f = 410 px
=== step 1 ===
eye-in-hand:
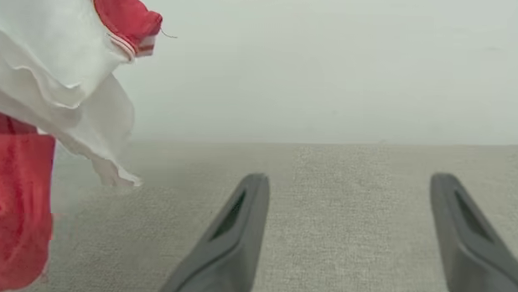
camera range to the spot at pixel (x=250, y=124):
68.1cm
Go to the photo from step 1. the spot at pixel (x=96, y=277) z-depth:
32.4cm
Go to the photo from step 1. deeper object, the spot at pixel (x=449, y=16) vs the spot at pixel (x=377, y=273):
the spot at pixel (x=449, y=16)
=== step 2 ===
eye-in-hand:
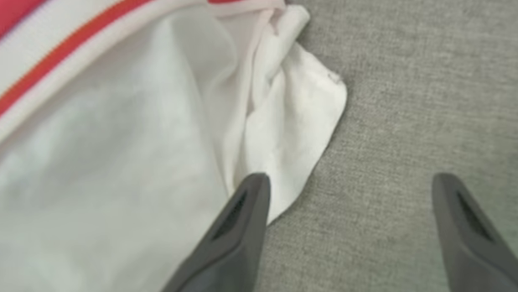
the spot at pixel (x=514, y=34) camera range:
12.1cm
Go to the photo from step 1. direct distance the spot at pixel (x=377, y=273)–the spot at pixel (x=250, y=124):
43.0cm
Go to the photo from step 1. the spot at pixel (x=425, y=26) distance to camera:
55.1cm
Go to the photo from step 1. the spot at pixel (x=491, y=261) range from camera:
7.0cm
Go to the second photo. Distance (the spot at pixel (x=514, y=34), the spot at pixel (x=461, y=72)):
2.1cm
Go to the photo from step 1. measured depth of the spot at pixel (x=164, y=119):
70.8cm
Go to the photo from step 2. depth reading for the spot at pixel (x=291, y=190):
13.9cm
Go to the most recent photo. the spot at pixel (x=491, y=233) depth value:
7.5cm
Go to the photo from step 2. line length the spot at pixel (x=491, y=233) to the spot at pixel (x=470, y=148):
5.2cm
